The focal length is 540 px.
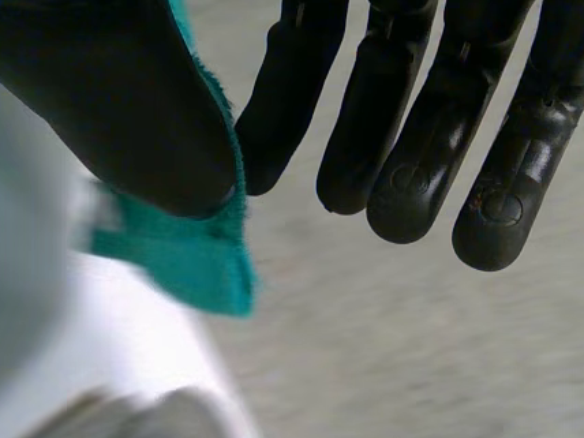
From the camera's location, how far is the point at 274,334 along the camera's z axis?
2.068 feet

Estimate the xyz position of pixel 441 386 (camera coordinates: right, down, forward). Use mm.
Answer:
(174, 196, 606)

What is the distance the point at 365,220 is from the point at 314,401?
22.7 centimetres

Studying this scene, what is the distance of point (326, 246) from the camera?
0.608 meters

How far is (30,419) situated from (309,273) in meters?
0.326

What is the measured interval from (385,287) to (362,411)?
0.155 m

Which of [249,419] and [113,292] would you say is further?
[249,419]

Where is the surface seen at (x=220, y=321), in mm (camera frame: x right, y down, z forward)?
(-84, 122, 639)

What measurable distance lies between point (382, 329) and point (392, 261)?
81 mm

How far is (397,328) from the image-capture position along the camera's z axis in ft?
1.988

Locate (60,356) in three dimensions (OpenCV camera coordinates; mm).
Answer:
(-181, 108, 424)

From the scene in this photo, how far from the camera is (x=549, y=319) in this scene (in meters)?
0.578

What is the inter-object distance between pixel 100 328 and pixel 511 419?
46.1 centimetres

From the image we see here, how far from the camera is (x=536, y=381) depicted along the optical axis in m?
0.587

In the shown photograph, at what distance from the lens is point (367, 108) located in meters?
0.132

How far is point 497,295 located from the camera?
1.916ft

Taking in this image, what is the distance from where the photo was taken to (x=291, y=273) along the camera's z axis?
24.35 inches

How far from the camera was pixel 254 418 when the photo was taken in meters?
0.647

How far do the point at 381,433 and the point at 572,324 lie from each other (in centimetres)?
25.4
